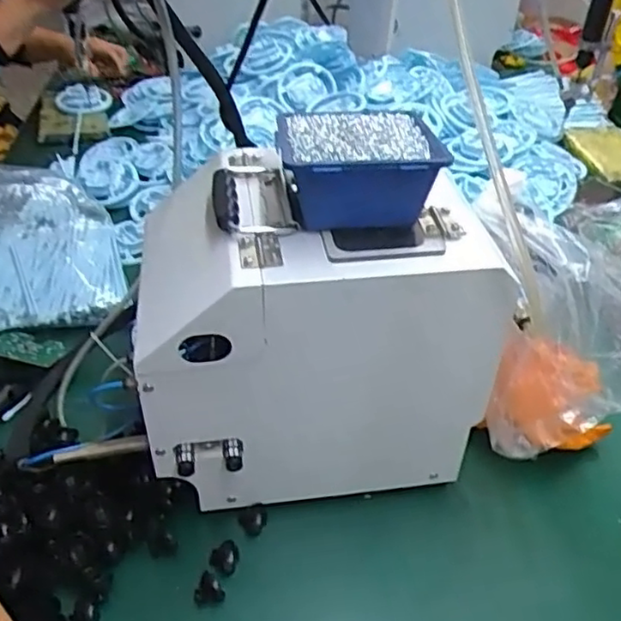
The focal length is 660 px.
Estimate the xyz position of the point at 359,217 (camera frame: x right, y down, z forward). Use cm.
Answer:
(3.8, -7.2, 50.5)

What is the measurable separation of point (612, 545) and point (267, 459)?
1.121 feet

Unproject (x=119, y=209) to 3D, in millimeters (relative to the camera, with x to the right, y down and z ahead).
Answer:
(-322, -170, 1108)

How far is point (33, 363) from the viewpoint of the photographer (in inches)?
30.79

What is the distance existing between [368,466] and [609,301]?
261mm

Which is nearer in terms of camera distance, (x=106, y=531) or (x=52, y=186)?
(x=106, y=531)

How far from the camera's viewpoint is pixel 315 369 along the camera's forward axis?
534mm

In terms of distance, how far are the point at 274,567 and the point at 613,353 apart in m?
0.36

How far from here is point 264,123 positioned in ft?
3.94

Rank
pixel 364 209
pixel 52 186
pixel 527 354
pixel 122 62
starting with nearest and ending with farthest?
pixel 364 209 → pixel 527 354 → pixel 52 186 → pixel 122 62

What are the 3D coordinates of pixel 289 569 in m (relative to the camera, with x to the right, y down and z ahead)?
(-0.020, 0.240, 0.610)

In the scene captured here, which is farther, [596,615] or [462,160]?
[462,160]

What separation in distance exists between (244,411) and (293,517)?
161 millimetres

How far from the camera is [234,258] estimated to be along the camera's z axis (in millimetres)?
490

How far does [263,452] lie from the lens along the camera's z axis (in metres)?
0.59

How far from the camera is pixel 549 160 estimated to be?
110.0 centimetres

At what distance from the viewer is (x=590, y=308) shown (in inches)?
22.21

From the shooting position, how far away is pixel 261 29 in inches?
56.75

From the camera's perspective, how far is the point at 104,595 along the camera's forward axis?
0.57 meters

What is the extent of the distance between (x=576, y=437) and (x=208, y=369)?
0.41 meters

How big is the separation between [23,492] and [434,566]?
39.8cm

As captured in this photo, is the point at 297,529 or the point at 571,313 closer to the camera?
the point at 571,313

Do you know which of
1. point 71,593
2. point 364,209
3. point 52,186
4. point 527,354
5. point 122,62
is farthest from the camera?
point 122,62
